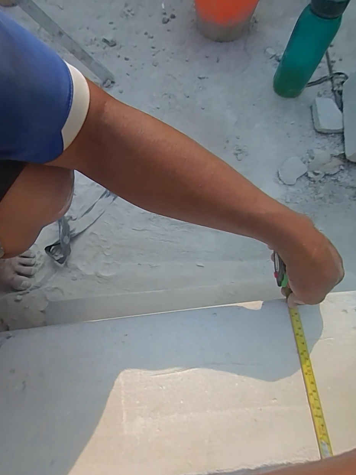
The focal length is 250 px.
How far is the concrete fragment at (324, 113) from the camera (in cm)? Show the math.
Endpoints: (326, 97), (326, 133)
True size ≈ 9.8 cm
Size in the image = 133 - 97 = 36 px
Distance from the camera = focal length * true size / size in the image = 250 * 9.8 / 36 = 68.1 cm
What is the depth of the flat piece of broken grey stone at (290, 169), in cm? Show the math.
Endpoints: (301, 160), (281, 181)
True size ≈ 7.5 cm
Size in the image = sqrt((301 - 281)^2 + (181 - 160)^2) = 29 px
Distance from the camera = focal length * true size / size in the image = 250 * 7.5 / 29 = 64.7 cm
